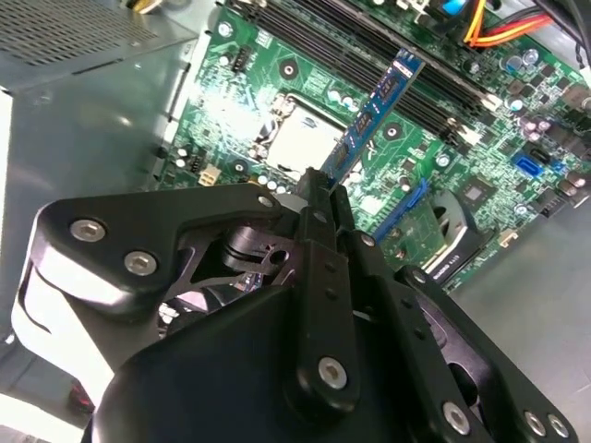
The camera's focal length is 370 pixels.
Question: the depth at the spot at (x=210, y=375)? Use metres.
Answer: 0.062 m

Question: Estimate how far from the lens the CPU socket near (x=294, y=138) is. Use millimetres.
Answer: 238 mm

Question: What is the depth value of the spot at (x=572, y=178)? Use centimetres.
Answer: 22.6 cm

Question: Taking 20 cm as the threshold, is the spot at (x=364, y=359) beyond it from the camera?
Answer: no

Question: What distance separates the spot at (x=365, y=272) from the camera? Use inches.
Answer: 4.4 in

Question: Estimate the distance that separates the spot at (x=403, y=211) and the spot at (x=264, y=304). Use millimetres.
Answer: 185 mm

